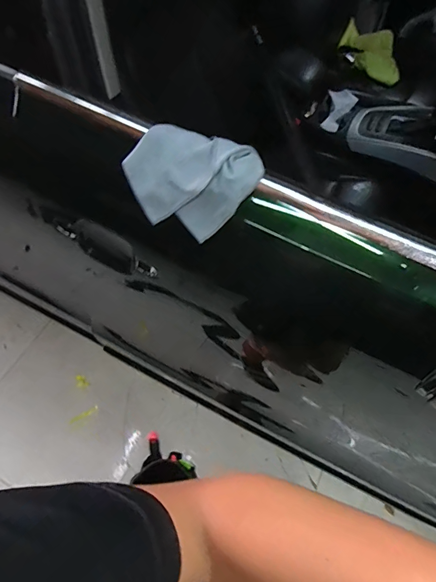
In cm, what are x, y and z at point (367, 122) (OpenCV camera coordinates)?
(47.1, -52.9, 122.6)

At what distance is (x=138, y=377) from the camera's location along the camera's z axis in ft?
4.833

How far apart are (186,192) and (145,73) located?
2.914ft

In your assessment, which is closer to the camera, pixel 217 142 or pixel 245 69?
pixel 217 142

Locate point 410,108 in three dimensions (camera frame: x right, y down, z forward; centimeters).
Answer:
(60.6, -57.3, 122.9)

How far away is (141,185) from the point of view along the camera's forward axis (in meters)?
0.556

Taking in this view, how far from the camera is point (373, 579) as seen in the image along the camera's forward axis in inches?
7.29

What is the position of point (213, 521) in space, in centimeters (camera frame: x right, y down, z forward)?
(-0.3, 14.0, 23.7)

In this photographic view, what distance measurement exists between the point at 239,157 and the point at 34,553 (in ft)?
1.495

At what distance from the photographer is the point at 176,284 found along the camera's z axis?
1123 millimetres

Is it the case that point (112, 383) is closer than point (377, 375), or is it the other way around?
point (377, 375)

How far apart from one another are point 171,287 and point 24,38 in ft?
2.763

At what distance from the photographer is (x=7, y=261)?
1636 millimetres

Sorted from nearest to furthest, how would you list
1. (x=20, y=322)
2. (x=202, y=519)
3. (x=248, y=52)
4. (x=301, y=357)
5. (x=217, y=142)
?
(x=202, y=519) < (x=217, y=142) < (x=301, y=357) < (x=248, y=52) < (x=20, y=322)

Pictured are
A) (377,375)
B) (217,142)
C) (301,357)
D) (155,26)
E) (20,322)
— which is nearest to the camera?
(217,142)

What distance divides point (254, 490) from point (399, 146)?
1191 mm

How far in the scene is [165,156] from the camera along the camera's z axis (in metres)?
0.535

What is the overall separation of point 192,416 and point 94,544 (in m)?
1.255

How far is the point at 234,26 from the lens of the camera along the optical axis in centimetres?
126.3

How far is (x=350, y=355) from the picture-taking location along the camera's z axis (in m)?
0.956

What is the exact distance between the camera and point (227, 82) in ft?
4.597

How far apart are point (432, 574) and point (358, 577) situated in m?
0.033

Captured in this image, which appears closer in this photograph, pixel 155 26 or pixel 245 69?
pixel 155 26
